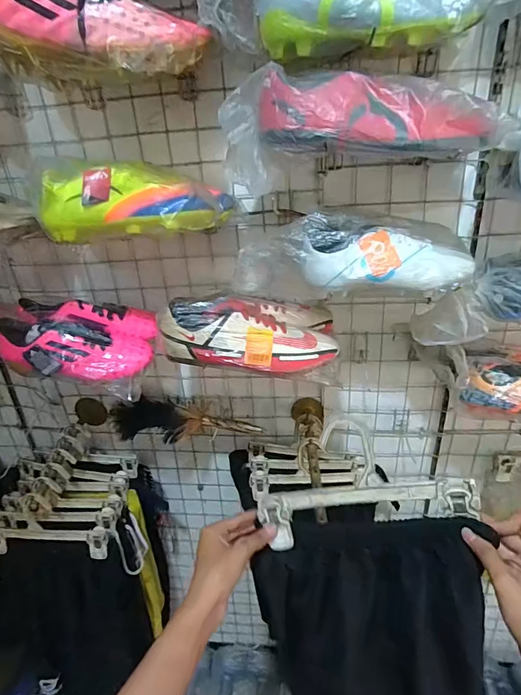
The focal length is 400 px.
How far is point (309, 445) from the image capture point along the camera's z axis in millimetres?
788

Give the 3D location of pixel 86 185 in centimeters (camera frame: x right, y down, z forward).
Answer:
(-23.5, -21.9, 54.6)

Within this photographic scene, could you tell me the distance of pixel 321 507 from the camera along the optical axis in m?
0.484

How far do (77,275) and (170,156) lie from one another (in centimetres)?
29.9

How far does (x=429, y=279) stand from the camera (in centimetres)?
54.3

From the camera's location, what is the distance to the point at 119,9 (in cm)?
44.2

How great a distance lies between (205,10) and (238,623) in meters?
1.500

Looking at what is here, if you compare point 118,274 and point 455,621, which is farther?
point 118,274

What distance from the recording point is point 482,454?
34.95 inches

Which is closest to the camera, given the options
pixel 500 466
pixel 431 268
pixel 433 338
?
pixel 431 268

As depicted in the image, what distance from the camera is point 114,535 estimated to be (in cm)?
81.5

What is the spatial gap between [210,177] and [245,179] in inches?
6.64

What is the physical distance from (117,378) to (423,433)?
64.2cm

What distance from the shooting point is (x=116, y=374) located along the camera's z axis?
2.178 ft

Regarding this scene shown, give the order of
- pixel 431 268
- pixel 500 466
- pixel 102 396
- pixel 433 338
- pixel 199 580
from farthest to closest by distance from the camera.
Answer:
pixel 102 396 > pixel 500 466 > pixel 433 338 > pixel 431 268 > pixel 199 580

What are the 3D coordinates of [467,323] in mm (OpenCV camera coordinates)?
(294, -34, 574)

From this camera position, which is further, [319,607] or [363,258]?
[363,258]

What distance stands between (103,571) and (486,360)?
2.686 feet

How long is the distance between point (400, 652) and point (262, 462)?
431mm

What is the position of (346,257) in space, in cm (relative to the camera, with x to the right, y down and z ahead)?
(12.0, -12.5, 56.2)

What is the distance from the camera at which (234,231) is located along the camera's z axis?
723 mm

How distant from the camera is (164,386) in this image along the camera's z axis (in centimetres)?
88.7
